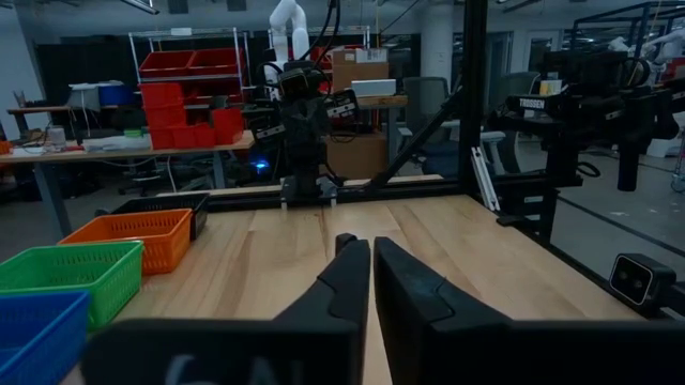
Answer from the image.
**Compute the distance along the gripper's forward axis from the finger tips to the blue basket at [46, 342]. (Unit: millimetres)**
About 148 millimetres.

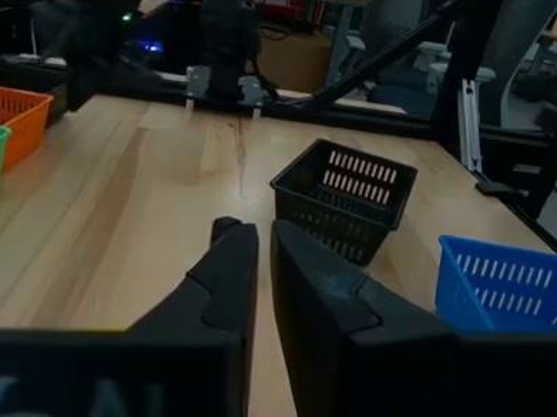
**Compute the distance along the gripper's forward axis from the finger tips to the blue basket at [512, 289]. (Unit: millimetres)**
About 218 millimetres.

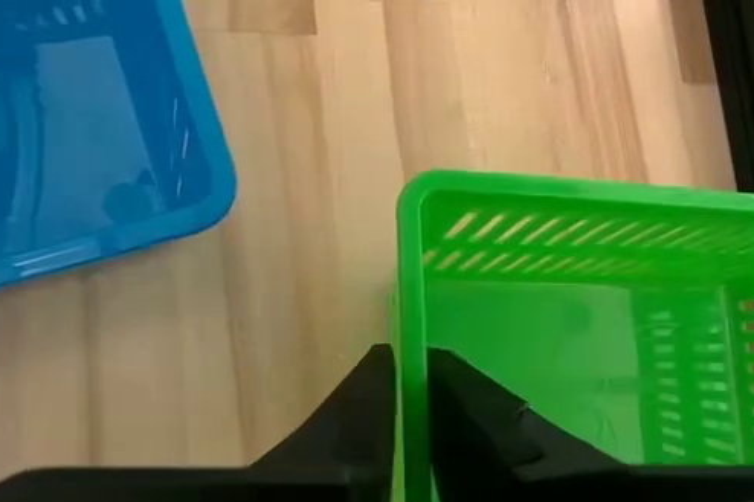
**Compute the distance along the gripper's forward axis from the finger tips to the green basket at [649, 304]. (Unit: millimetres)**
About 63 millimetres.

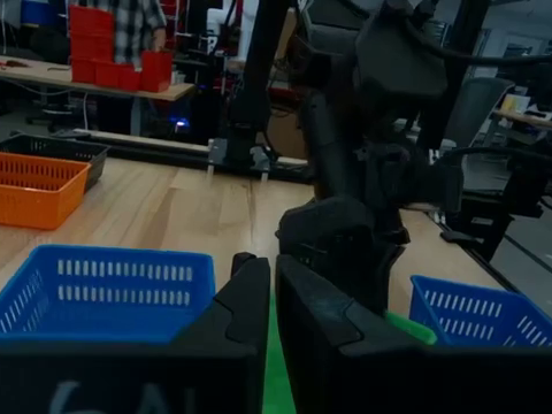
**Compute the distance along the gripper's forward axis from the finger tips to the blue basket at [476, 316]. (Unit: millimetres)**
About 217 millimetres.

